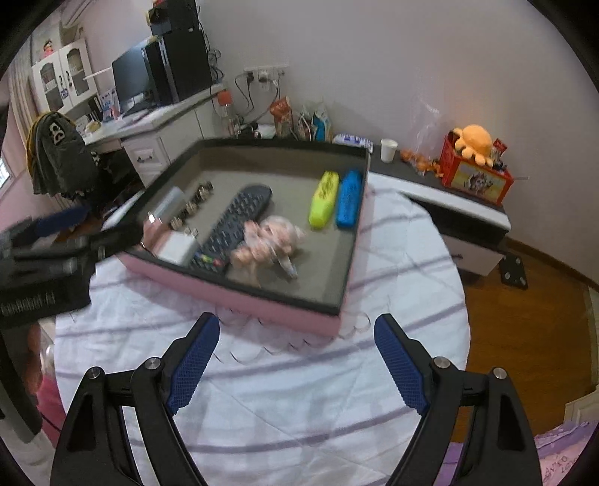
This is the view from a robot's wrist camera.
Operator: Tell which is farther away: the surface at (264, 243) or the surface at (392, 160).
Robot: surface at (392, 160)
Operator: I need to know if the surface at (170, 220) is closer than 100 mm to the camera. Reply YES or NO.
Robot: NO
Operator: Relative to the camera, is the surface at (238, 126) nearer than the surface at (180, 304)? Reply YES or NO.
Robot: NO
